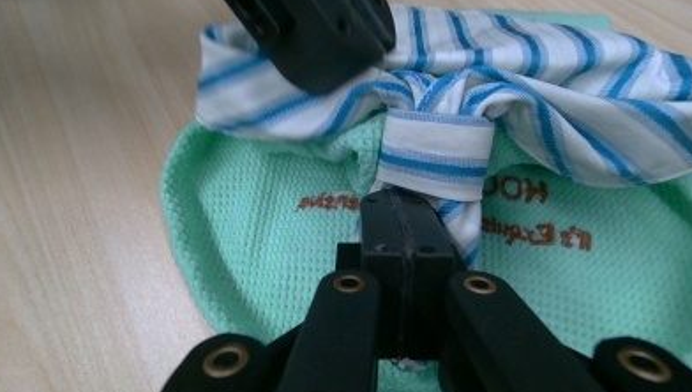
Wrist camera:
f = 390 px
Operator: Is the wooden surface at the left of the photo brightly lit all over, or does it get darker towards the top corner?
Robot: Darker towards the top corner
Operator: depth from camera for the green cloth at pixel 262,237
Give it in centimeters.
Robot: approx. 13.6 centimeters
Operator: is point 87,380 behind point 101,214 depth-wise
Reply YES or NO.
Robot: NO
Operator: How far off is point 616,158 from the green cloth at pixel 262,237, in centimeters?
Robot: approx. 11.2 centimeters
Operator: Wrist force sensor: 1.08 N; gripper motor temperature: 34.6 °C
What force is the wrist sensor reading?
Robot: The wrist force sensor reads 1.08 N.
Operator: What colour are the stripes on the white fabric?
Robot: Blue
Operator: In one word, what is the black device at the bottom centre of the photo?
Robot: Gripper
